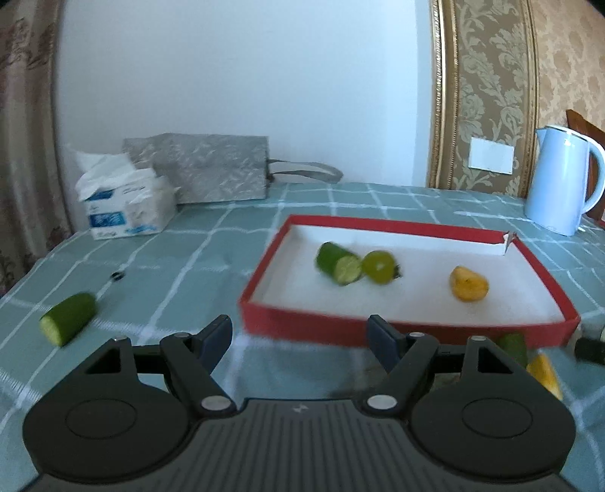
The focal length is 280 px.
Prompt: With 12 o'clock as straight ahead, which is closer to the direction of the shallow red tray at [401, 223] for a viewer at the camera looking where it looks: 3 o'clock or 9 o'clock?
Response: 3 o'clock.

Prompt: Should the robot plan a wider path for the tissue pack than for the round green fruit at [379, 267]?
Response: Yes.

Prompt: If this photo were mirrored horizontally, which would appear on the left, the tissue pack or the round green fruit at [379, 267]?
Response: The round green fruit.

Prompt: If the round green fruit at [379, 267] were laid flat and centered on top of the tissue pack, would it overhang the edges?
Response: No.

Prompt: Which side edge of the image is the shallow red tray at [401, 223] not close to, left or right?
Response: Left.

Prompt: To tow the tissue pack toward the nearer side edge of the picture, do you pull it left?
Response: Yes.

